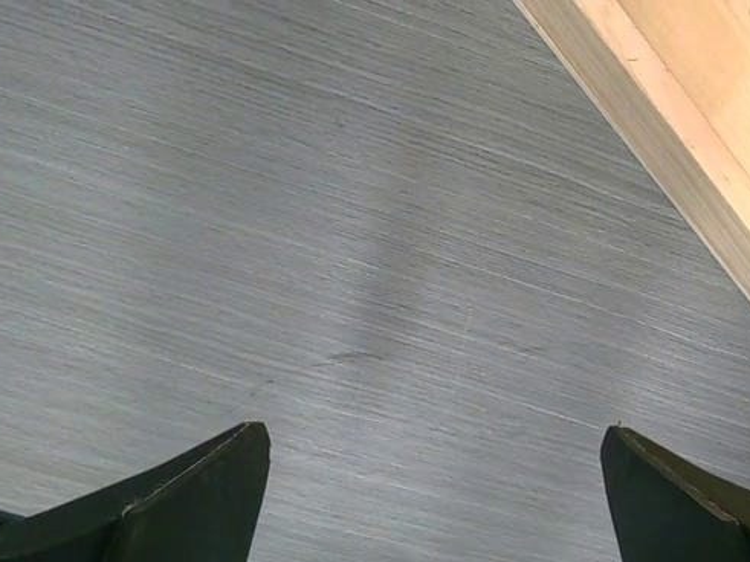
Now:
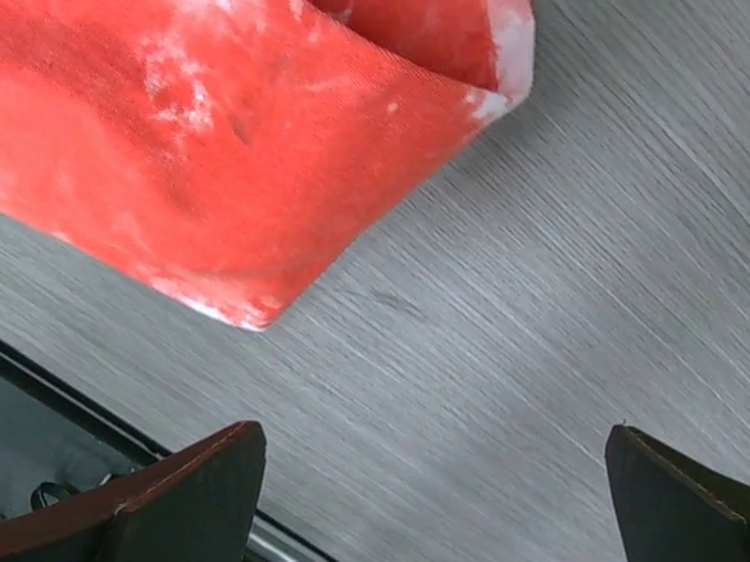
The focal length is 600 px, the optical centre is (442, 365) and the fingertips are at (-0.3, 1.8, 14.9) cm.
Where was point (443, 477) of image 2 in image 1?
[459, 492]
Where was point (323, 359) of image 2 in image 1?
[318, 430]
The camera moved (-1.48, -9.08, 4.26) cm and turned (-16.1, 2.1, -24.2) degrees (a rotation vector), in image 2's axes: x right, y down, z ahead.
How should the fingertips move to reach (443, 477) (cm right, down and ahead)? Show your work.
In image 1: (459, 492)
Lens distortion: small
With the camera's turn undone = (459, 492) rotated by (16.1, -2.1, 24.2) degrees = (420, 318)
Parallax in y = 318 - 477 = -159 px
Pixels from centre = 318 - 365 = -47 px
Depth = (focal length * move down - pixels from centre * move ahead) / parallax = (600 * (-9.08) - (-47) * 4.26) / (-159) = (-5448 - (-200.22)) / (-159) = -5247.78 / (-159) = 33.0 cm
Right of the camera = (x - centre x) * depth / focal length = (443 - 442) * 33.0 / 600 = 0.1 cm
Down from the camera = (y - centre y) * depth / focal length = (477 - 365) * 33.0 / 600 = 6.2 cm
Offset = (right, down, depth) - fingertips = (0.1, 6.2, 33.0) - (-0.3, 1.8, 14.9) = (0.4, 4.4, 18.1) cm
Between the fingers? no
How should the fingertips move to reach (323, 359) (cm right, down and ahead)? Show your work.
In image 1: (318, 430)
Lens distortion: small
With the camera's turn undone = (318, 430) rotated by (16.1, -2.1, 24.2) degrees = (312, 201)
Parallax in y = 201 - 359 = -158 px
Pixels from centre = 201 - 365 = -164 px
Depth = (focal length * move down - pixels from centre * move ahead) / parallax = (600 * (-9.08) - (-164) * 4.26) / (-158) = (-5448 - (-698.64)) / (-158) = -4749.36 / (-158) = 30.1 cm
Right of the camera = (x - centre x) * depth / focal length = (323 - 442) * 30.1 / 600 = -6.0 cm
Down from the camera = (y - centre y) * depth / focal length = (359 - 365) * 30.1 / 600 = -0.3 cm
Offset = (right, down, depth) - fingertips = (-6.0, -0.3, 30.1) - (-0.3, 1.8, 14.9) = (-5.7, -2.1, 15.2) cm
Between the fingers? no
